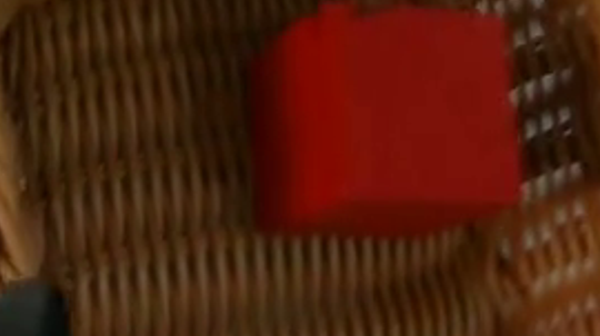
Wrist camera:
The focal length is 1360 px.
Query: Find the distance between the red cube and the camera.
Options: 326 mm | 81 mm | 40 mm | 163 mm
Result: 326 mm
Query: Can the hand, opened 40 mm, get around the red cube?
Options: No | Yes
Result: No
